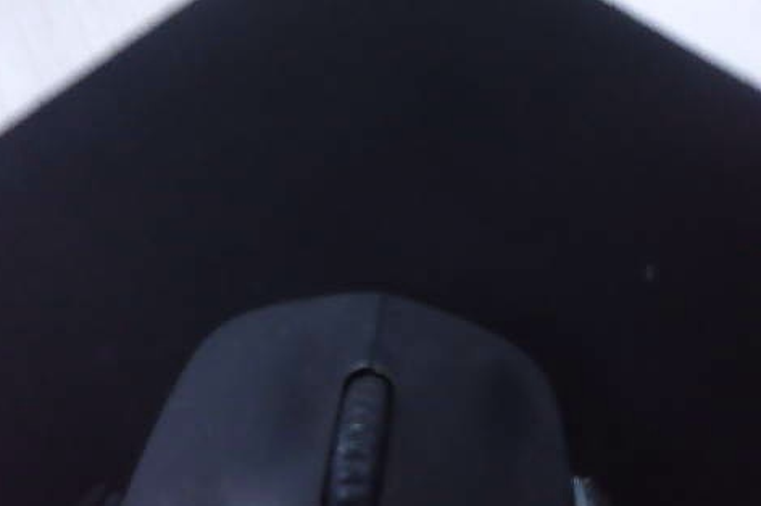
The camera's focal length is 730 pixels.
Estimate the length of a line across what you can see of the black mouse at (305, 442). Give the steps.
Physical size ≈ 5.5 cm
Edge pixels: (149, 442), (563, 442)
Size in the image = 563 − 149 = 414 px
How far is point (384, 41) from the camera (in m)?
0.170
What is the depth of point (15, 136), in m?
0.167
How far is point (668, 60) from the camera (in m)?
0.159
